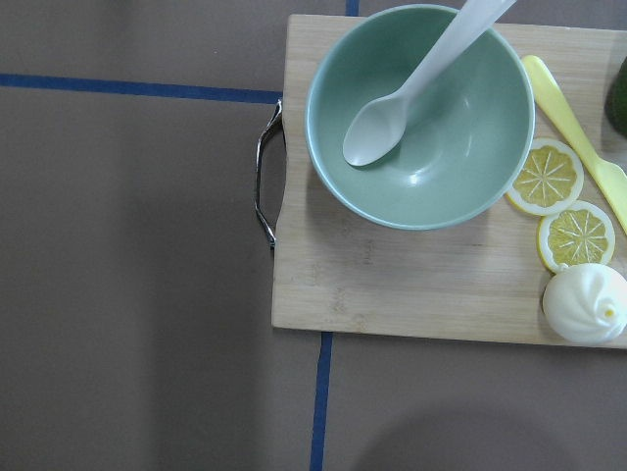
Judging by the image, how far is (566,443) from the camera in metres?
0.36

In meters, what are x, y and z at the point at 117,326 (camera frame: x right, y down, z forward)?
(-0.159, 0.074, 0.364)

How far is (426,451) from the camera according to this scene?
36.0 cm

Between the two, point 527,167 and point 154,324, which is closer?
point 527,167

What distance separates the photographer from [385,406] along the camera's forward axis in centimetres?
36.0

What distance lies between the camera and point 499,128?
0.950 feet

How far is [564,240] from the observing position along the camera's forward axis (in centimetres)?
34.1

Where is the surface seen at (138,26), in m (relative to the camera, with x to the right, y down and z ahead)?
(-0.140, -0.165, 0.360)

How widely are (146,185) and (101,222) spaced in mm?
47

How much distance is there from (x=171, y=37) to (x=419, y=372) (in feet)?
1.08

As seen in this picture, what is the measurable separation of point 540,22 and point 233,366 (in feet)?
1.19

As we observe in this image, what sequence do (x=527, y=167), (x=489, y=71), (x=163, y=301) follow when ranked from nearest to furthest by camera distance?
1. (x=489, y=71)
2. (x=527, y=167)
3. (x=163, y=301)

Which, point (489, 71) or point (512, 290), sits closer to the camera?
point (489, 71)

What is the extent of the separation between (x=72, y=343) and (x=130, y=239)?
0.317 feet

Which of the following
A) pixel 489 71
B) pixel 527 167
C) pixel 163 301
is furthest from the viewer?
pixel 163 301

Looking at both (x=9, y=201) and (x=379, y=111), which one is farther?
(x=9, y=201)

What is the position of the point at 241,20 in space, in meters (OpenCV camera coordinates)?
(-0.058, -0.169, 0.358)

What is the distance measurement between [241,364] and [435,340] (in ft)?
0.51

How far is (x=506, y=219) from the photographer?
1.129 ft

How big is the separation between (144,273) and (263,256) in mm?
96

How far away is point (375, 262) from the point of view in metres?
0.35

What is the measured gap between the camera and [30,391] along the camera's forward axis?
367 mm

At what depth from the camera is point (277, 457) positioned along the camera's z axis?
1.189 feet
